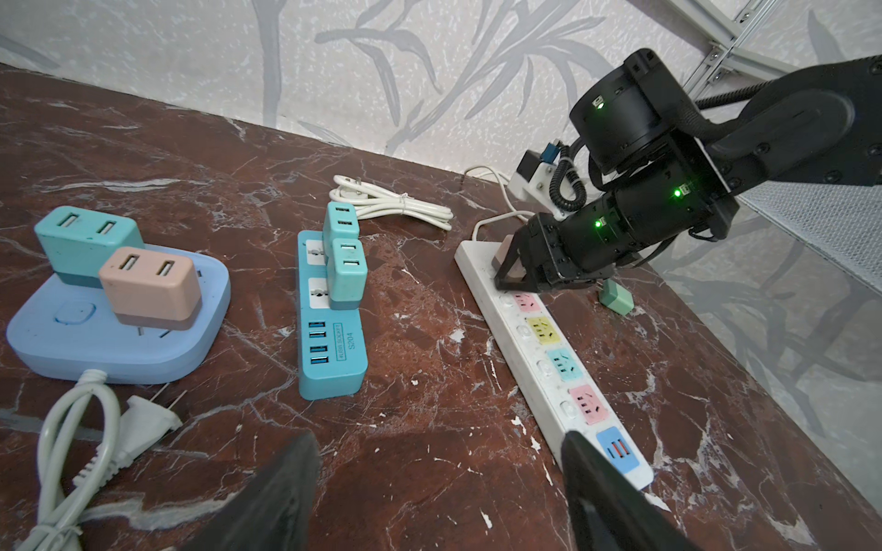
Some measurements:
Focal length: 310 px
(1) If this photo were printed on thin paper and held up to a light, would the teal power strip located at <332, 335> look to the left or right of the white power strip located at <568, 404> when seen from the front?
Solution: left
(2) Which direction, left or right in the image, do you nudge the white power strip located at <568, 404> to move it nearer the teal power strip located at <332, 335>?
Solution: left
